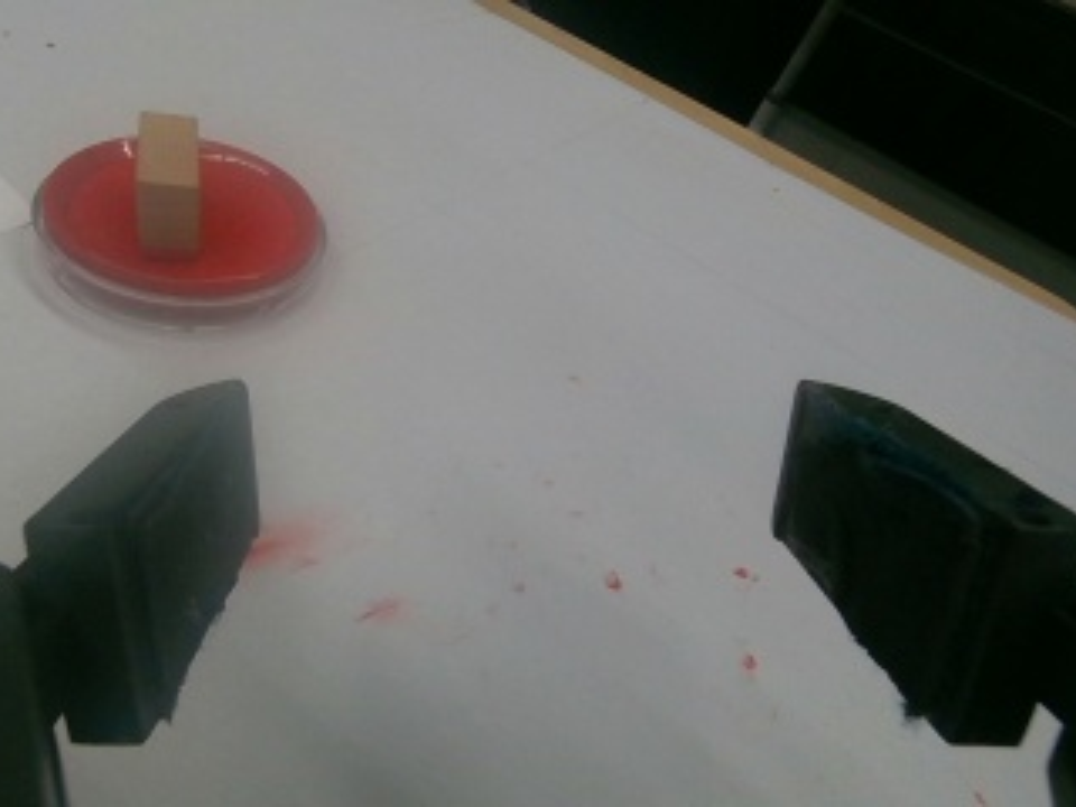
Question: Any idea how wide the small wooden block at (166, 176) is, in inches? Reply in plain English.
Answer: The small wooden block at (166, 176) is approximately 0.6 in in width.

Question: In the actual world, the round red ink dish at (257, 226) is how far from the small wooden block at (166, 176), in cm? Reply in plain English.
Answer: The straight-line distance between the round red ink dish at (257, 226) and the small wooden block at (166, 176) is 3.8 cm.

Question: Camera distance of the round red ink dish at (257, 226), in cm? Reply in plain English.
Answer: The round red ink dish at (257, 226) sits 21.4 cm from the camera.

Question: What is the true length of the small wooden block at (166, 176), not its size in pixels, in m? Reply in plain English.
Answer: The length of the small wooden block at (166, 176) is about 0.038 m.

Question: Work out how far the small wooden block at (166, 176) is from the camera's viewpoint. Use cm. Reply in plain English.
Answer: The camera is separated from the small wooden block at (166, 176) by 17.9 cm.

